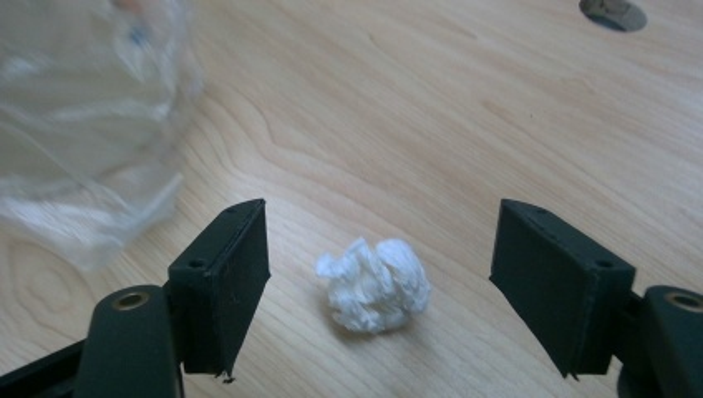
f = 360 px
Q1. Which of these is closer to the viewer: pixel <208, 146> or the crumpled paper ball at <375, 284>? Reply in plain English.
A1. The closer one is the crumpled paper ball at <375, 284>.

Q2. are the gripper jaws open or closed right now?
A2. The gripper jaws are open.

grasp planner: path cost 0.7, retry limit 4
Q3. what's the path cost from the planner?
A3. The path cost is 0.7.

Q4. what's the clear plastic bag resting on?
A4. a light wood-grain surface

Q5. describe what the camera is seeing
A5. A crumpled white wad of paper or tissue sits on a light wood-grain surface between two black gripper fingers, with a clear plastic bag at the upper left and a round hole or disc at the top right.

